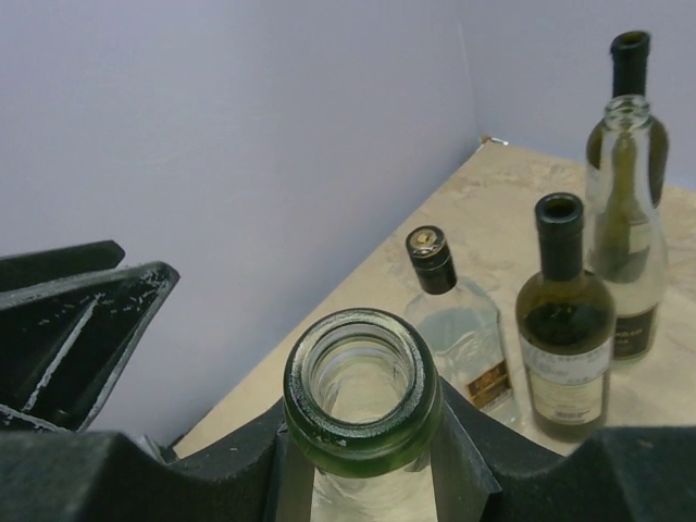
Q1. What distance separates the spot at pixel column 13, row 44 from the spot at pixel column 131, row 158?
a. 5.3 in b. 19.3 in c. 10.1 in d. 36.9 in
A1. a

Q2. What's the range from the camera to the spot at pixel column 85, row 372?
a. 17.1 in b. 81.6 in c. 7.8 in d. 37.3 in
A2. c

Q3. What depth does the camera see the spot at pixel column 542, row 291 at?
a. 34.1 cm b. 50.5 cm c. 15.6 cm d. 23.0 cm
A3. a

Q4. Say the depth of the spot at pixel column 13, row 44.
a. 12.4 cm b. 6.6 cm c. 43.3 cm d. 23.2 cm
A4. c

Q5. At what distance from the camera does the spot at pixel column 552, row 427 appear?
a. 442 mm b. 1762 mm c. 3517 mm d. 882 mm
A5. a

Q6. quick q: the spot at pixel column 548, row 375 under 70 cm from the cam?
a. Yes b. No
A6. a

